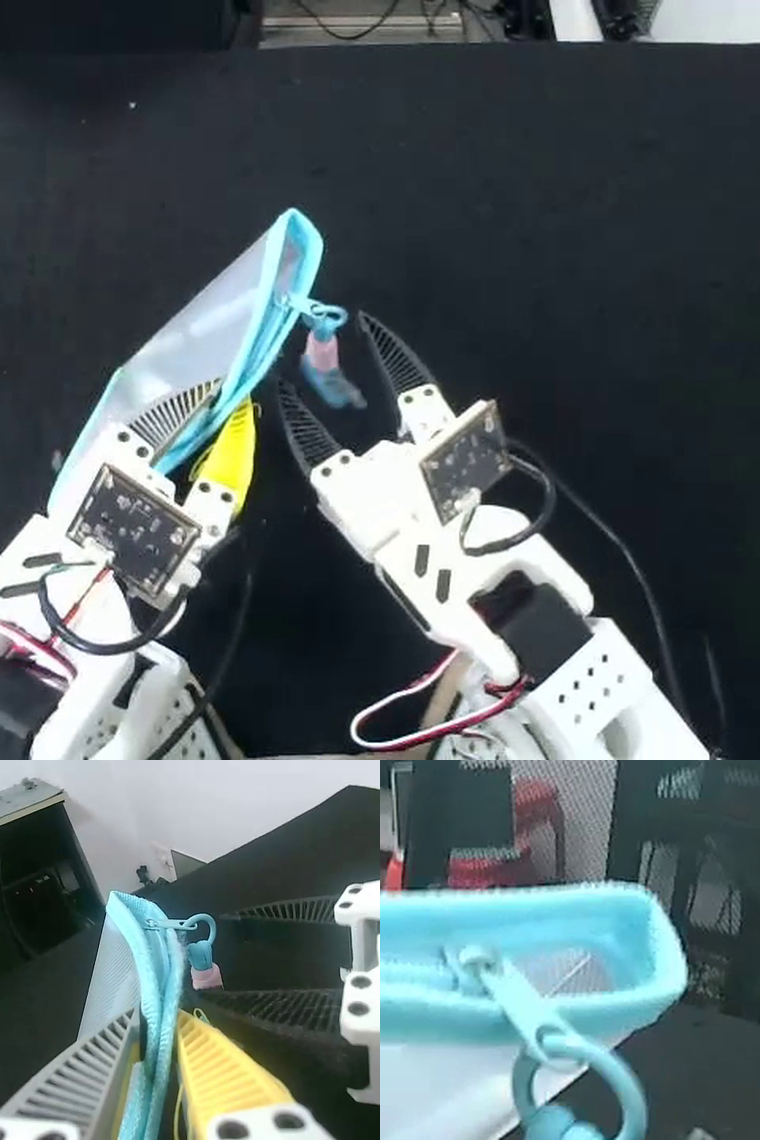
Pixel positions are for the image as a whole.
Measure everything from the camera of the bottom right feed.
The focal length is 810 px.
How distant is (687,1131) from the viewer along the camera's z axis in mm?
370

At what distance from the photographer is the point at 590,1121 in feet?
1.221

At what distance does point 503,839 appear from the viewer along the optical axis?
2.271ft

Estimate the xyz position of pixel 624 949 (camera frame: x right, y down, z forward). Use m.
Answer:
(0.010, 0.000, 0.160)

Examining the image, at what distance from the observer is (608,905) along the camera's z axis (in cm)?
15.9

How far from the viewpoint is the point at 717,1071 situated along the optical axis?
412mm

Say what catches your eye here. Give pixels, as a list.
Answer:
- black mesh chair (717, 789)

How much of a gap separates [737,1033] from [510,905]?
31.6 cm

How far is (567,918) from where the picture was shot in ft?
0.505

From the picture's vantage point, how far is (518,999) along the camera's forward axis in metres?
0.135

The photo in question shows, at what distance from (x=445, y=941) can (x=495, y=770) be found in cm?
55.0

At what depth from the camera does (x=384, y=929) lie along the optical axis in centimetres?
13.2

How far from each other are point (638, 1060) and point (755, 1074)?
54 millimetres

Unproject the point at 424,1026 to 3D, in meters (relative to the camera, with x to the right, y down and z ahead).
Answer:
(-0.023, 0.012, 0.130)
